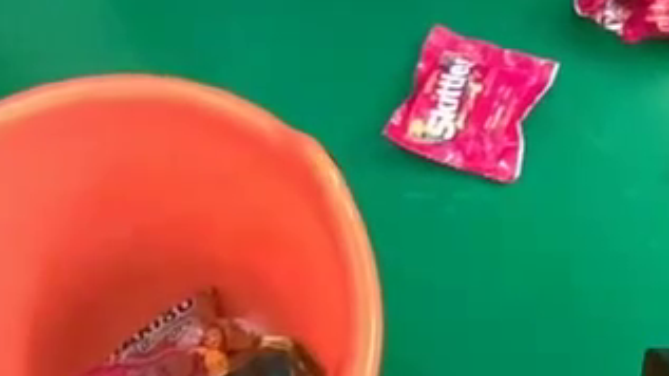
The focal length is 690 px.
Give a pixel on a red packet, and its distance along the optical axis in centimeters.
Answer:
[469,98], 36.8 centimeters

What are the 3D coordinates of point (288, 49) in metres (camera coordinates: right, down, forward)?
(-0.025, -0.078, 0.409)

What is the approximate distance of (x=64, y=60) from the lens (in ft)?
1.370

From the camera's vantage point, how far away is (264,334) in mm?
313

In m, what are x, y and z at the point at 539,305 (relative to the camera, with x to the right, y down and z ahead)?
(0.102, 0.058, 0.329)

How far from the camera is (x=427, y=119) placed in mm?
366

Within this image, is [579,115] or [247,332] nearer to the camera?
[247,332]

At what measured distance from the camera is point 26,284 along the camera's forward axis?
0.921 ft

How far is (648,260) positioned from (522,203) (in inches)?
2.78

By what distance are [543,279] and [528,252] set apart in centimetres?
1.6

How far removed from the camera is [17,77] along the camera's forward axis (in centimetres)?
41.5

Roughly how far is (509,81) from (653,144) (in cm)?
8.6

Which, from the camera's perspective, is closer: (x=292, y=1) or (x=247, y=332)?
(x=247, y=332)

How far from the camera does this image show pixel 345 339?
0.665 feet

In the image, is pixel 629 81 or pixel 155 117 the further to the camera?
pixel 629 81

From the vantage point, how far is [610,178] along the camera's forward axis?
356mm

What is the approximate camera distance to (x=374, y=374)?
19.1 cm

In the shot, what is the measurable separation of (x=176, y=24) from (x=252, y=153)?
214 mm
